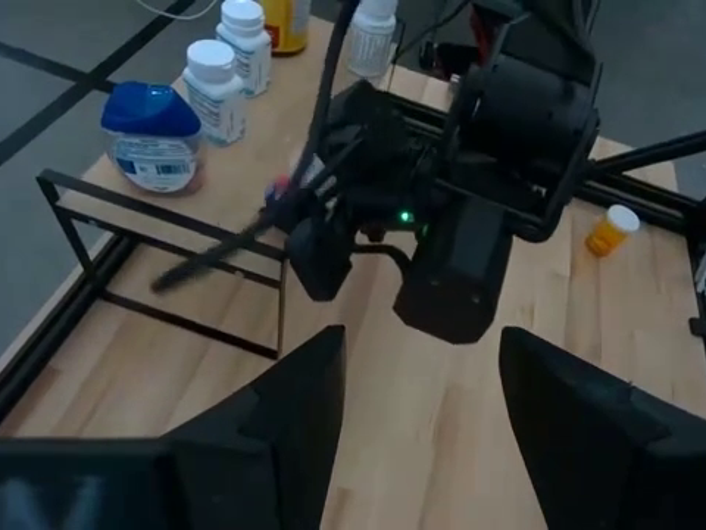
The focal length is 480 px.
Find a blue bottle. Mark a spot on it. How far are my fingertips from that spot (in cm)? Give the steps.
Where the fingertips would meet: at (431, 353), depth ~ 11.0 cm
Blue bottle: at (150, 122), depth ~ 35.0 cm
Forward = object depth - fingertip depth = 35.0 - 11.0 = 24.0 cm
Right of the fingertips ~ -18.5 cm
Down from the fingertips ~ -12.8 cm
Distance = sqrt(forward**2 + right**2 + down**2) = sqrt(24.0**2 + (-18.5)**2 + (-12.8)**2) = 32.9 cm
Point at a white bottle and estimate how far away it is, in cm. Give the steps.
Position in the image: (212, 81)
Opposite edges: (203, 40), (227, 143)
Size in pixels = sqrt((227 - 203)**2 + (143 - 40)**2) = 106 px
Physical size ~ 9.0 cm
Depth = focal length * physical size / size in pixels = 480 * 9.0 / 106 = 40.8 cm
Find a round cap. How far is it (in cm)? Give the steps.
Position in the image: (209, 52)
Opposite edges: (187, 61), (233, 61)
Size in pixels = 233 - 187 = 46 px
Physical size ~ 3.7 cm
Depth = focal length * physical size / size in pixels = 480 * 3.7 / 46 = 38.6 cm
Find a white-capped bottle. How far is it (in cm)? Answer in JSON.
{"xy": [375, 65], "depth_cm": 56.5}
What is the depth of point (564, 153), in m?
0.266
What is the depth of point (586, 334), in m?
0.612
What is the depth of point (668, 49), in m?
3.271
